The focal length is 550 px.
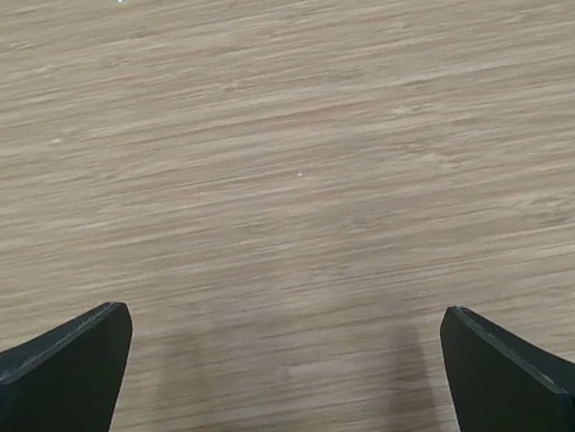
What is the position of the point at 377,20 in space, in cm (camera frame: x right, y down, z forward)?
(4.0, -8.5, 24.5)

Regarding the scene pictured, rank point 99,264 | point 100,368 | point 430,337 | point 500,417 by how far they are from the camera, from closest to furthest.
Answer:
point 500,417, point 100,368, point 430,337, point 99,264

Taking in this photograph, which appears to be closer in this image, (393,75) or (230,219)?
(230,219)

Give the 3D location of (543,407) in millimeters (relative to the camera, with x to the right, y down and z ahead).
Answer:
(43, 32, 88)

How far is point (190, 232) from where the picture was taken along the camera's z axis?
204mm

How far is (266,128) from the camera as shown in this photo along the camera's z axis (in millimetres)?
223

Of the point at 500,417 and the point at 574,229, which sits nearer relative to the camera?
the point at 500,417

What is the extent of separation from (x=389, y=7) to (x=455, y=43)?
0.035m

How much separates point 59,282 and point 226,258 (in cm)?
6.2

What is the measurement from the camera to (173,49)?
0.247 m

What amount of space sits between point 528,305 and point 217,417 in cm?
10.9

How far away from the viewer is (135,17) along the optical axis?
259 millimetres

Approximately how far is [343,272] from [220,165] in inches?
2.59

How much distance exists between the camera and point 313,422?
6.63 inches

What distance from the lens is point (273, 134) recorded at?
22.2 centimetres

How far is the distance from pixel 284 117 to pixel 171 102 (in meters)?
0.049

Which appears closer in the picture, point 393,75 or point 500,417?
point 500,417

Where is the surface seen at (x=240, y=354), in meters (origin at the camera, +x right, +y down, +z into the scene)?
(-0.016, 0.047, 0.181)

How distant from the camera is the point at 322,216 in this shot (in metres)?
0.202

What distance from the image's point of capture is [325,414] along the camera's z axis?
0.169 meters

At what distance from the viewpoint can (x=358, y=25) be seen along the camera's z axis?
0.244 meters

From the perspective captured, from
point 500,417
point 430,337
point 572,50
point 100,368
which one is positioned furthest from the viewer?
point 572,50

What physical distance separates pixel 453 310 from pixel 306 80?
126mm
